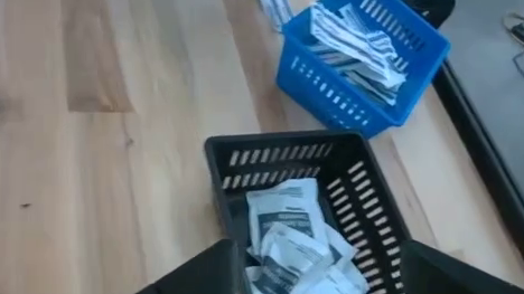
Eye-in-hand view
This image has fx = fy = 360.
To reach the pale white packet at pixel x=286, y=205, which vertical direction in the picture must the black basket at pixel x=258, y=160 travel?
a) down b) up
a)
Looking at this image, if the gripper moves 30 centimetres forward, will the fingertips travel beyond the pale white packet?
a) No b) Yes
b)
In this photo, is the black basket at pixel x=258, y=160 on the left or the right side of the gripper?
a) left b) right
a)
